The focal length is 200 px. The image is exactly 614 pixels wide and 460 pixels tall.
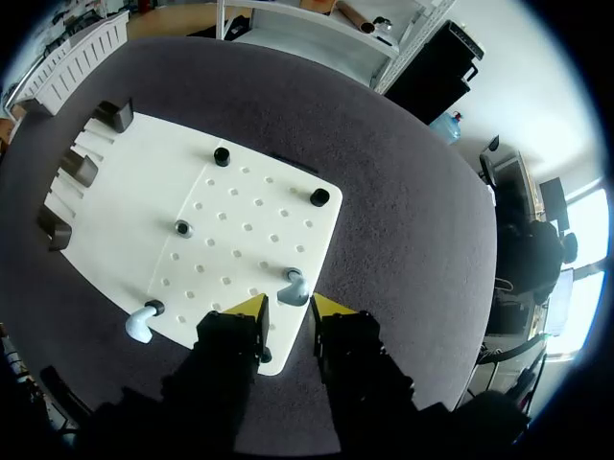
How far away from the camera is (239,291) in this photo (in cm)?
12.9

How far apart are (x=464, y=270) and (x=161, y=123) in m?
0.396

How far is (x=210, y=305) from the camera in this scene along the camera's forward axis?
0.122m

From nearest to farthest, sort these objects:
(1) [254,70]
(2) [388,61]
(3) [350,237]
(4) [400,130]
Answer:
(3) [350,237] < (1) [254,70] < (4) [400,130] < (2) [388,61]

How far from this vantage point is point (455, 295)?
18.8cm

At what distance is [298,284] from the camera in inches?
4.13

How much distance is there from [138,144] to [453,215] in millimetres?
369

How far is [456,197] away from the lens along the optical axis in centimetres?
22.6

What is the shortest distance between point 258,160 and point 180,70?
179 millimetres

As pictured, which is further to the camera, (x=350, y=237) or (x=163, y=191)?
(x=350, y=237)

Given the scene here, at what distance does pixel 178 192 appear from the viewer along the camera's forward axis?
0.133 m

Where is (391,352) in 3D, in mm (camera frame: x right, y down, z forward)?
(94, 125, 151)

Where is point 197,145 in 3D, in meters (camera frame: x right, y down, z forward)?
(-0.080, -0.064, 0.144)

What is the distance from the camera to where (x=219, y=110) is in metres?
0.164

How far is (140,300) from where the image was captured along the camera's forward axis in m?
0.108

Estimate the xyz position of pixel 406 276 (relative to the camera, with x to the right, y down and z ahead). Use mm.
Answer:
(108, 52, 172)

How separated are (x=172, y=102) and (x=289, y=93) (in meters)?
0.127

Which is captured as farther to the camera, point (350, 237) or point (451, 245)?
point (451, 245)

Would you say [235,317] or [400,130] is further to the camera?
[400,130]

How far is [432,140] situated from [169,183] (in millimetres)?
341

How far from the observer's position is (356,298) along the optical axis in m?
0.155

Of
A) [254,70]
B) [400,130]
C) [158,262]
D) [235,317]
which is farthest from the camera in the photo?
[400,130]

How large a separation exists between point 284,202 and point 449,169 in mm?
269
